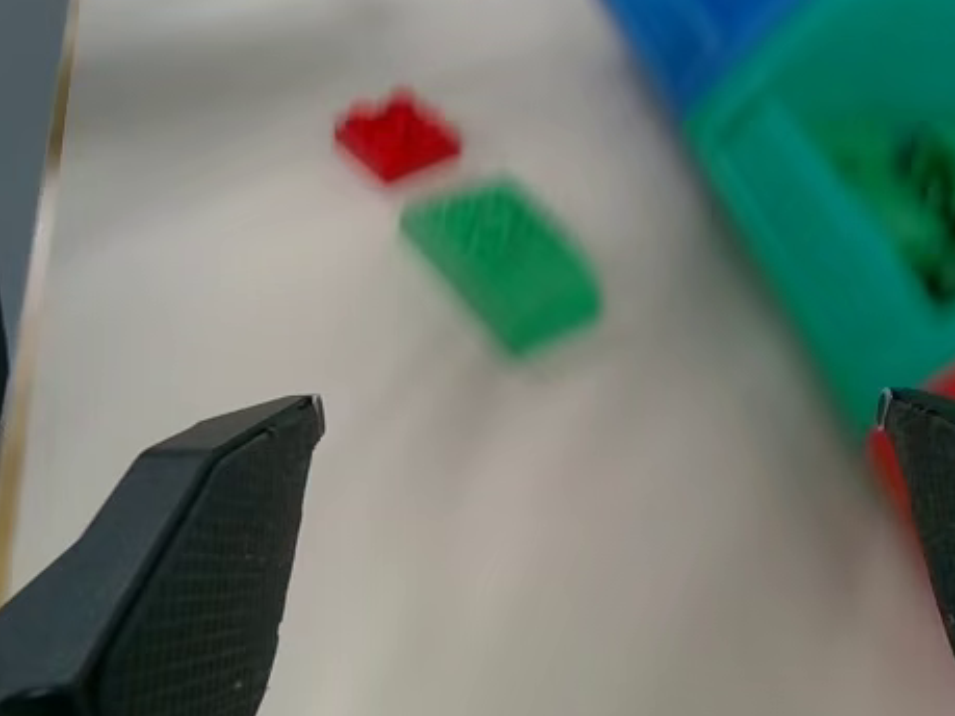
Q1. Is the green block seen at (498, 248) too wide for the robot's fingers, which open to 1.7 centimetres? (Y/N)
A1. Y

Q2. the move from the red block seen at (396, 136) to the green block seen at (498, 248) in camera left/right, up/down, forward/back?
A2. 3.8 centimetres right, 4.3 centimetres down, 4.0 centimetres back

